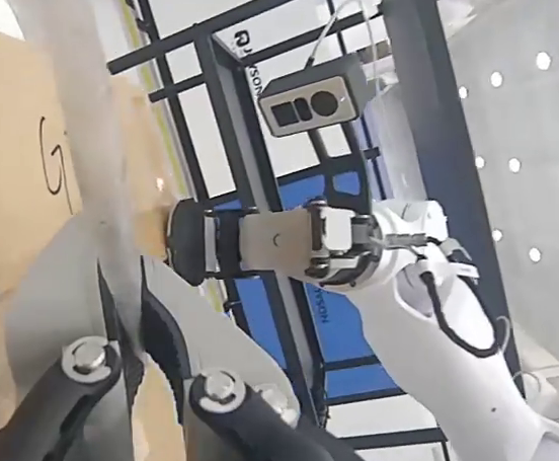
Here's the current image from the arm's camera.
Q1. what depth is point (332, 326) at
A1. 297.2 cm

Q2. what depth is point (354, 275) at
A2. 36.8 cm

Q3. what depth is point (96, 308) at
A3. 9.7 cm

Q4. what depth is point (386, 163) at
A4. 308.7 cm

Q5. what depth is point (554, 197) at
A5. 579.7 cm

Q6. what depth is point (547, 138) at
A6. 569.5 cm

